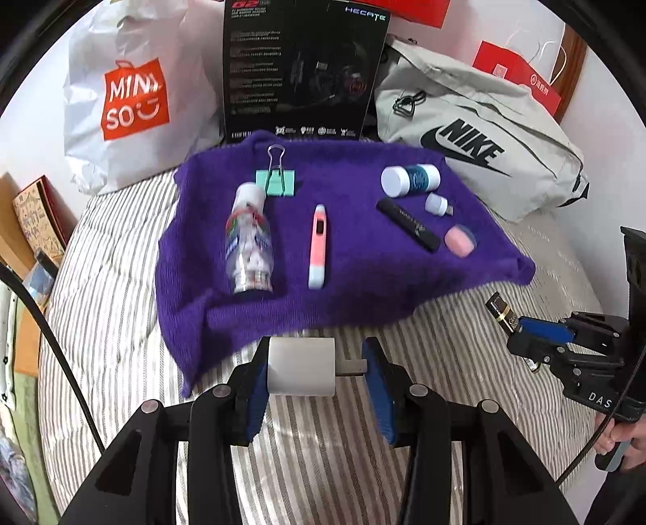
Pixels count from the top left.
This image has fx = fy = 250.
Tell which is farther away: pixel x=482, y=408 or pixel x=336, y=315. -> The farther one is pixel x=336, y=315.
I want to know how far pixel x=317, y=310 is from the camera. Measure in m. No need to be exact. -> Pixel x=317, y=310 sits about 0.16 m away.
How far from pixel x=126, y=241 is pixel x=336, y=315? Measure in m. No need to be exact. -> Roughly 0.23 m.
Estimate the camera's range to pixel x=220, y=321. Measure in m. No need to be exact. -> Approximately 0.14 m.
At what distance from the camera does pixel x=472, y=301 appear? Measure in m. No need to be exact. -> Its depth is about 0.22 m.
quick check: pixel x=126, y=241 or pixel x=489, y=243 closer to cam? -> Pixel x=126, y=241.
